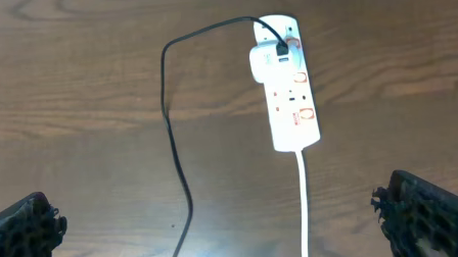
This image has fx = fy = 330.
### Is the white adapter near (x=281, y=72) left or right of the robot hand?
right

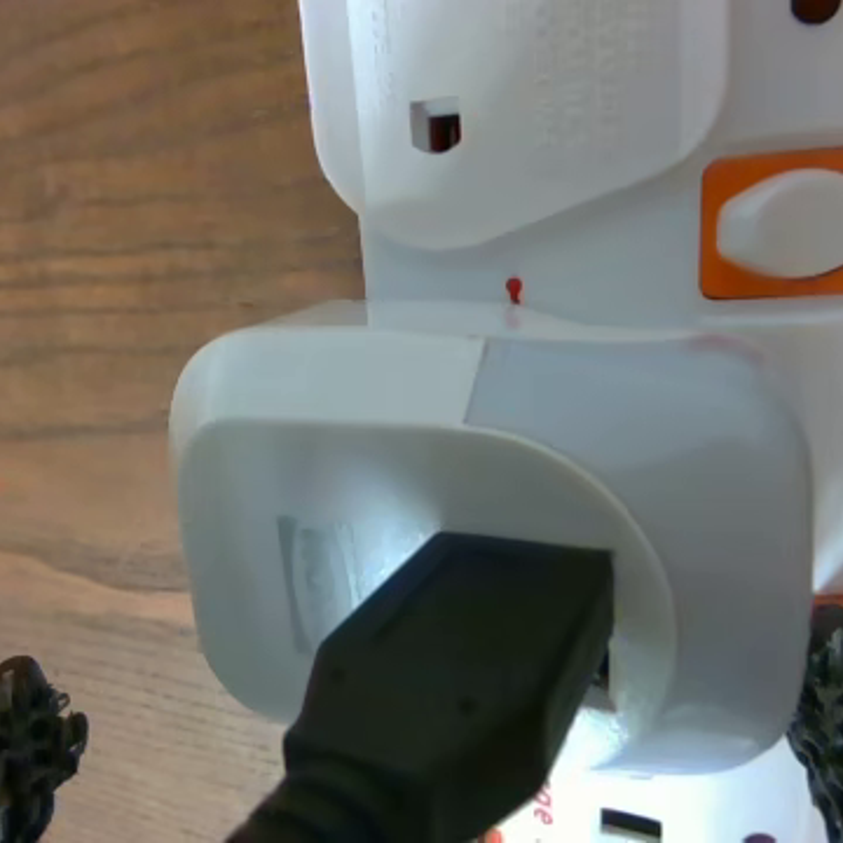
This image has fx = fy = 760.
### Is the white adapter near (x=628, y=172) left or right of the robot hand?
right

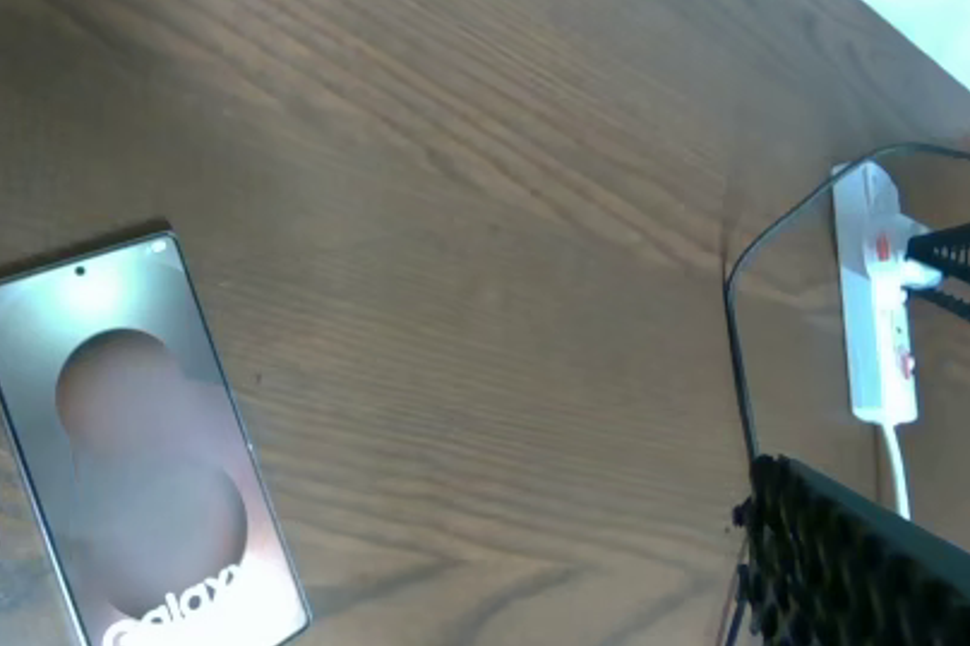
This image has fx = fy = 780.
### Is the phone near (x=140, y=467) left or right of the robot hand?
left

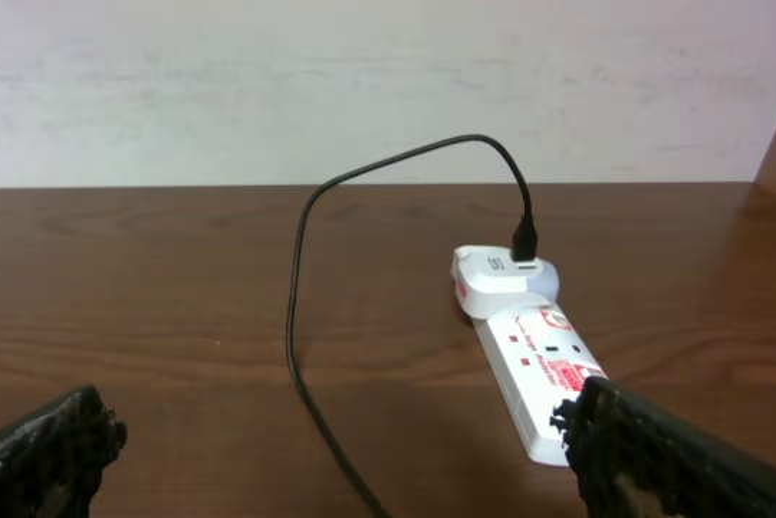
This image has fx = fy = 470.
### Is the white adapter near (x=543, y=364) left or right of the robot hand?
right

